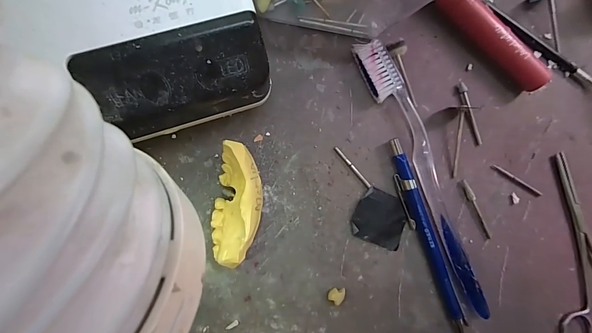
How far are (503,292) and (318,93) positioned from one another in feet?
0.604

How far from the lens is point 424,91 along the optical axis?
20.4 cm

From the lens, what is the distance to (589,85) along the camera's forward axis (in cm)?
21.5

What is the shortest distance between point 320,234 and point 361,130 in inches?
2.82

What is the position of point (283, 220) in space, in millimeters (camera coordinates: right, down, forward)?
(-7, 33, 190)

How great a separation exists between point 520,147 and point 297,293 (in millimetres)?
182

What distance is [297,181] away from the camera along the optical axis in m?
0.191

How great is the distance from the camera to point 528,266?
21.2cm

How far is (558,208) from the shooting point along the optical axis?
215 millimetres

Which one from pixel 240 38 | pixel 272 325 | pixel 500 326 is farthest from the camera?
pixel 500 326

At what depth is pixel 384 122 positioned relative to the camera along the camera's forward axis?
7.83 inches

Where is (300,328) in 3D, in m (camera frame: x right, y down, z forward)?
(0.003, 0.101, 0.191)

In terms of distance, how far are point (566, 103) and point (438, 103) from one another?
0.098 meters

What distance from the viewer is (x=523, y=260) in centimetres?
21.1

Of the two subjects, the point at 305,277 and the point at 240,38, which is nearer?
the point at 240,38

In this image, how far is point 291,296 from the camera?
19.0 cm

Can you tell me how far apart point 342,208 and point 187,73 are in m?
0.120

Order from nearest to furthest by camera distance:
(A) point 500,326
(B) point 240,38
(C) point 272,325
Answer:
(B) point 240,38 < (C) point 272,325 < (A) point 500,326

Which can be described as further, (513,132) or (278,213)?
(513,132)

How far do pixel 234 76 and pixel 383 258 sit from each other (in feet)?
0.474

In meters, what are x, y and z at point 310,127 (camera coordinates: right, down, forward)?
(0.009, -0.024, 0.192)

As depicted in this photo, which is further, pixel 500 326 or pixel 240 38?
pixel 500 326

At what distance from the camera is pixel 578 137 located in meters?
0.217
